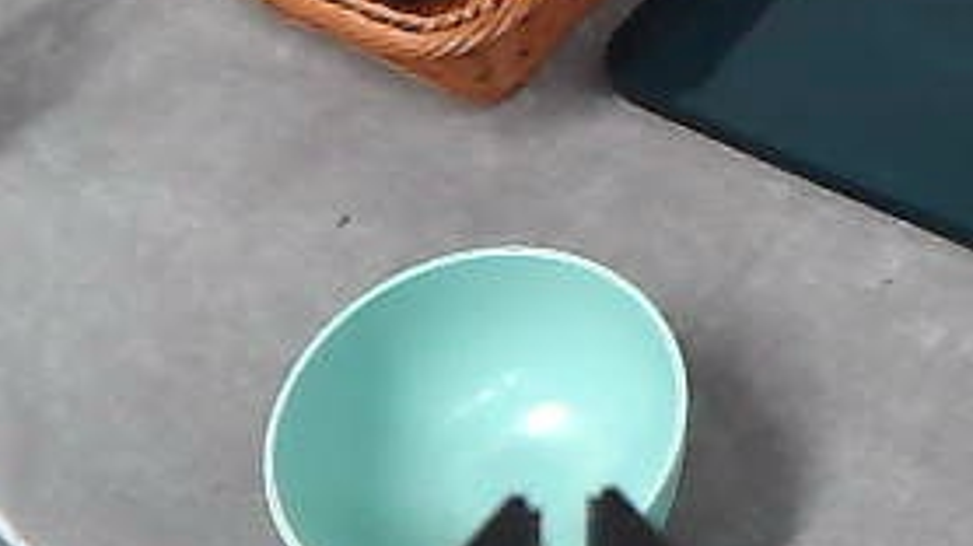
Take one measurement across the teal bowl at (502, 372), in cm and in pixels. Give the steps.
Real size ≈ 11.4 cm
Opposite edges: (276, 410), (680, 453)
Size in the image = √((680 - 276)² + (453 - 410)²) = 406 px
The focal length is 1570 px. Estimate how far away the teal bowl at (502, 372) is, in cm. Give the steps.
Distance from the camera = focal length · real size / size in the image = 1570 · 11.4 / 406 = 44.1 cm
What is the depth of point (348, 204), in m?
0.579
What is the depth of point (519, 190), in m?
0.566
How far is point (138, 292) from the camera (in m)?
0.572
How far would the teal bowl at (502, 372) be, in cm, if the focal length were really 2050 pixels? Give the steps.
Distance from the camera = focal length · real size / size in the image = 2050 · 11.4 / 406 = 57.6 cm
